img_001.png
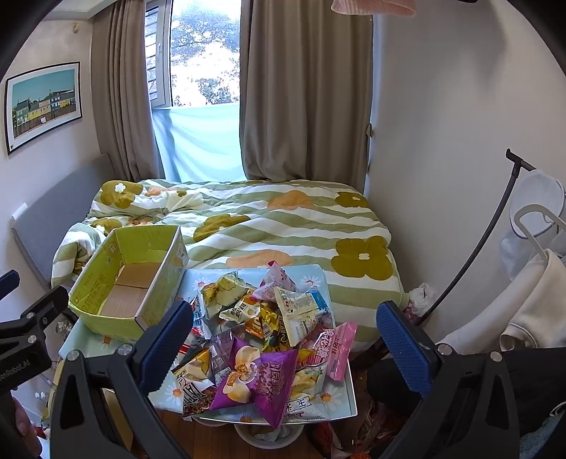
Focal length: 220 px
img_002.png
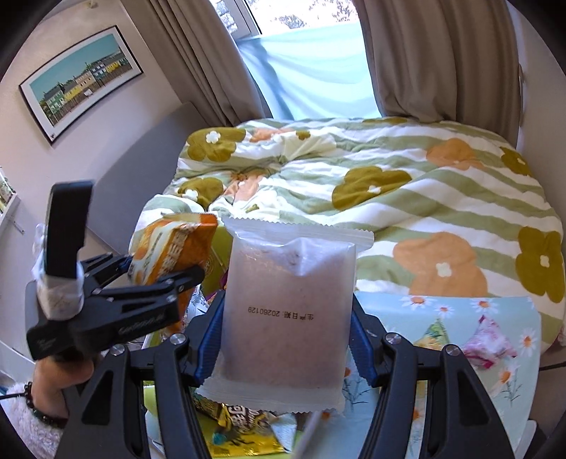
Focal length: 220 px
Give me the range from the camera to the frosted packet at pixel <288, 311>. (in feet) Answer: 0.3 feet from the camera.
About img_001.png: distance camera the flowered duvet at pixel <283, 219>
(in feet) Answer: Depth: 3.5 feet.
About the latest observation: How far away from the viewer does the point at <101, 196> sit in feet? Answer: 2.6 feet.
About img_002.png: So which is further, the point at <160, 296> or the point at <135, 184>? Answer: The farther one is the point at <135, 184>.
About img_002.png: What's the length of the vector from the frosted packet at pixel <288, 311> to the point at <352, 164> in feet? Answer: approx 2.7 feet
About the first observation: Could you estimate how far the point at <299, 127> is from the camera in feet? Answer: It's 4.3 feet away.
